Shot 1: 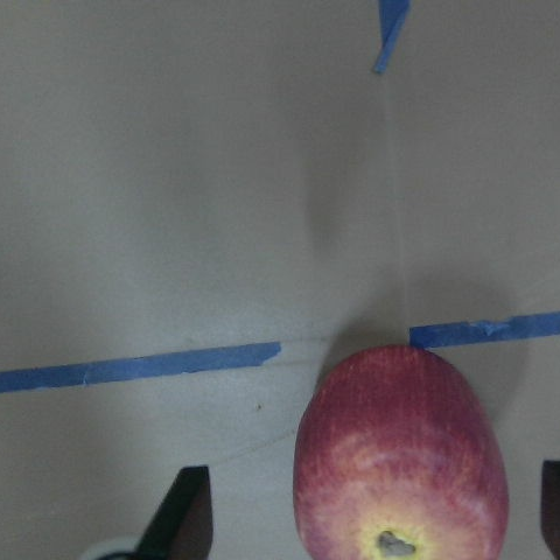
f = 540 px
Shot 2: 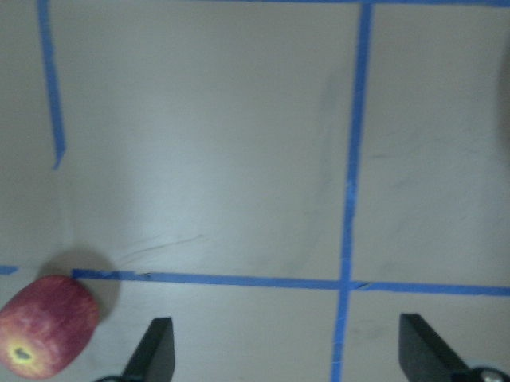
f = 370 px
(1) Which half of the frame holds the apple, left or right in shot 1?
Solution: Right.
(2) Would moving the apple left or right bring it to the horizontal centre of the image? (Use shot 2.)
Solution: Right.
